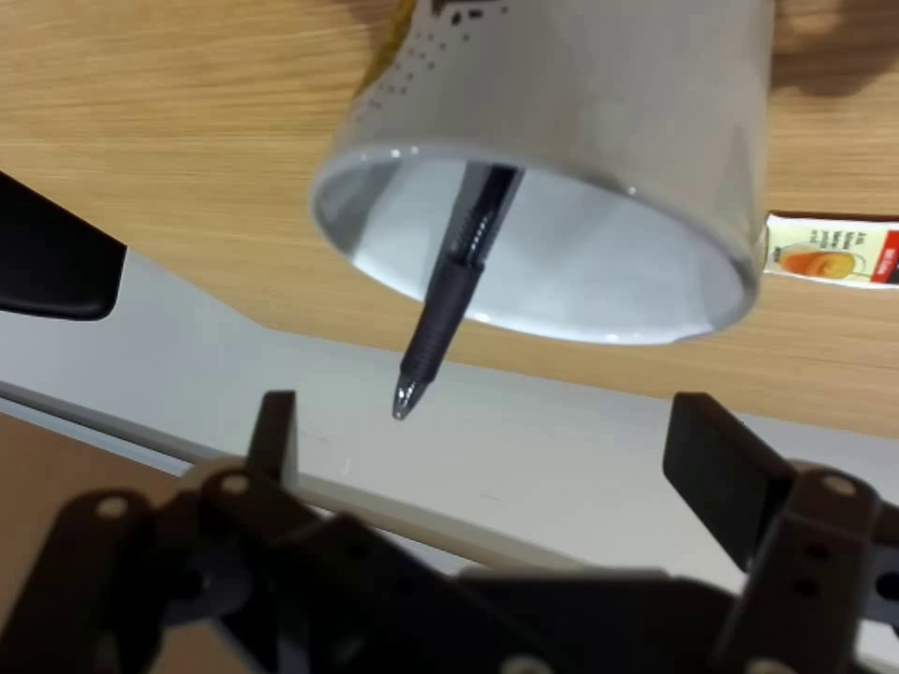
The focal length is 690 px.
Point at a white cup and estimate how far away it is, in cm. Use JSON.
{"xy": [643, 102], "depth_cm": 11.4}
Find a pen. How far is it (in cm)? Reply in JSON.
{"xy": [443, 304], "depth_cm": 17.8}
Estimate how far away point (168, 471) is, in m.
0.868
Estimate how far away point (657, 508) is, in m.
0.596
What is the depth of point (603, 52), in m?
0.116
